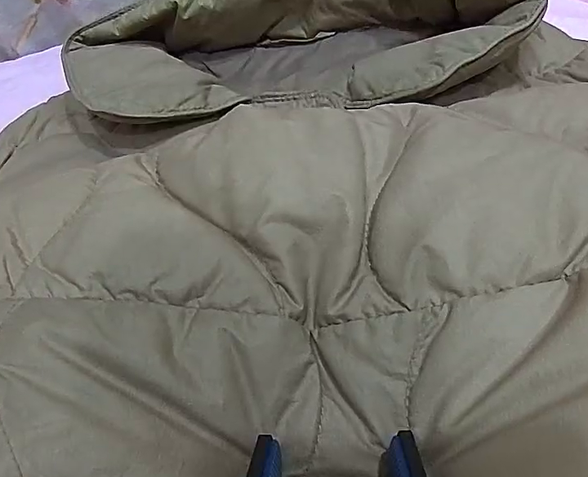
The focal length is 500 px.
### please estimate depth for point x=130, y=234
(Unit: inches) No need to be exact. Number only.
6

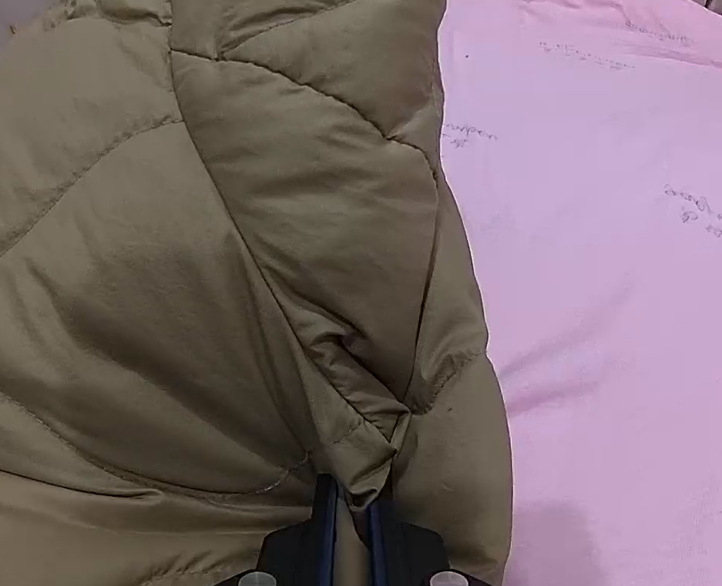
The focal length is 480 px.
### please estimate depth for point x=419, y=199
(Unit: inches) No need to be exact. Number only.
4

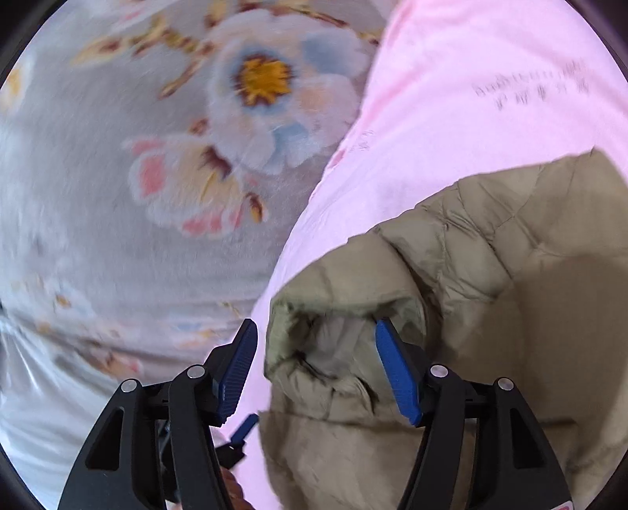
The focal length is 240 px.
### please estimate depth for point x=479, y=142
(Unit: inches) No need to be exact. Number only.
5

